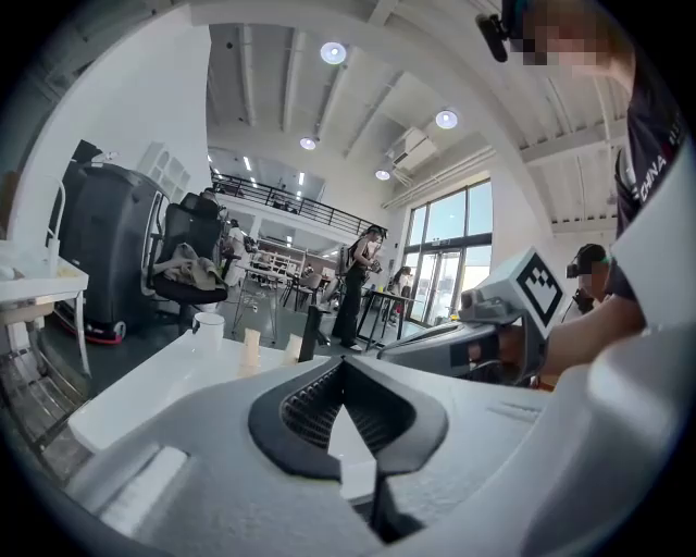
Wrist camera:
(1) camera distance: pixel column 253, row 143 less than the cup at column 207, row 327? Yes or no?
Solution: No.
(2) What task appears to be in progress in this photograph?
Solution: Operating hand-held grippers at a table
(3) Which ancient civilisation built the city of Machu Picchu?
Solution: Machu Picchu was built by the Inca civilisation.
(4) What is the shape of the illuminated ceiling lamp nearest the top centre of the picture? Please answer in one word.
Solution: Round
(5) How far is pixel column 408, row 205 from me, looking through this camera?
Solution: It's roughly 19.9 feet from the lens.
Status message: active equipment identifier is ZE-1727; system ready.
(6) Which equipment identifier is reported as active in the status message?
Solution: The active equipment identifier is ZE-1727.
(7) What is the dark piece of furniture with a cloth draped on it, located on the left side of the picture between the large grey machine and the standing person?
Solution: An office chair
